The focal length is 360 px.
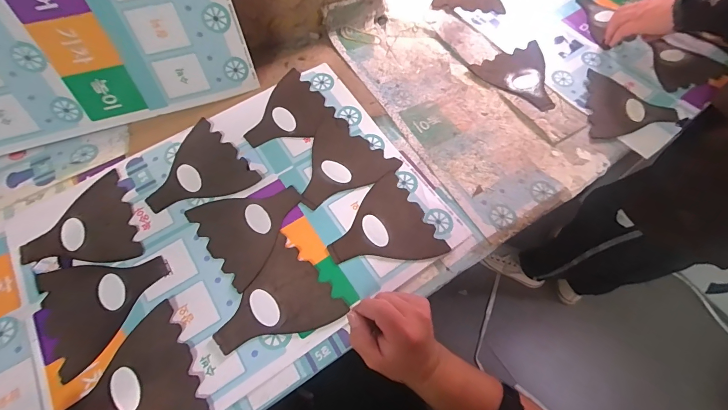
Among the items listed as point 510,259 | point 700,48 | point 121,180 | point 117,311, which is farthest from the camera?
point 510,259

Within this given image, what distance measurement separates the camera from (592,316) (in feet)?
3.866

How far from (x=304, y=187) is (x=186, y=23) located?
291mm

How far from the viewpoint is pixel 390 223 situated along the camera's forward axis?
1.646 feet

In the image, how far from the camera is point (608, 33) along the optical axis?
0.663 m

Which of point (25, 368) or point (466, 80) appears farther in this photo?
point (466, 80)

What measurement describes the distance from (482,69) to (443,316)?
83.8 centimetres

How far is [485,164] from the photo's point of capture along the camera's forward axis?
557 millimetres

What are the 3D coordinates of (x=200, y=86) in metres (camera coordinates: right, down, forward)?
(-0.270, -0.195, 0.588)

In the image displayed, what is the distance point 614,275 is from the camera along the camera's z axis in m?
0.991

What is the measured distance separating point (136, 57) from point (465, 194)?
53.0 centimetres

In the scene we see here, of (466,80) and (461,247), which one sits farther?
(466,80)

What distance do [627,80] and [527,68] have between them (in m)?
0.181

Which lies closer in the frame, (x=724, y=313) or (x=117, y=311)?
(x=117, y=311)

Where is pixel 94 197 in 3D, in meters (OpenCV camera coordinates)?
(-0.399, -0.010, 0.526)

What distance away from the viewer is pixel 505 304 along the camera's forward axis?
120.9cm

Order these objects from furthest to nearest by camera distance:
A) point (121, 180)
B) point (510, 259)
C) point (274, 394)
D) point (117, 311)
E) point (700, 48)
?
point (510, 259) > point (700, 48) > point (121, 180) > point (117, 311) > point (274, 394)

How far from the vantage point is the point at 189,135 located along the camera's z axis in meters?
0.560

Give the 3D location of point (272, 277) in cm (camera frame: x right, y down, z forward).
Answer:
(-11.9, 9.4, 46.5)

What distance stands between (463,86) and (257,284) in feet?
1.572

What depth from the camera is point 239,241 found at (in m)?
0.486

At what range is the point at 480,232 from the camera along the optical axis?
497 millimetres

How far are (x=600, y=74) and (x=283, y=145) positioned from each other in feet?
1.906
